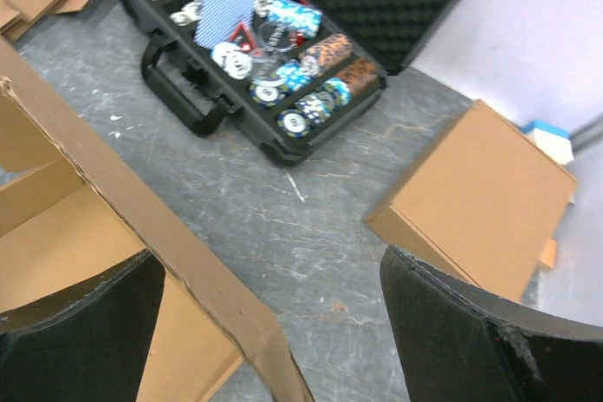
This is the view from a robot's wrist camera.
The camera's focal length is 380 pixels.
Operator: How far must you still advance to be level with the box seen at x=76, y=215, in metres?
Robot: 0.168 m
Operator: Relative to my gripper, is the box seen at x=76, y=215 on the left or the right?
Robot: Left
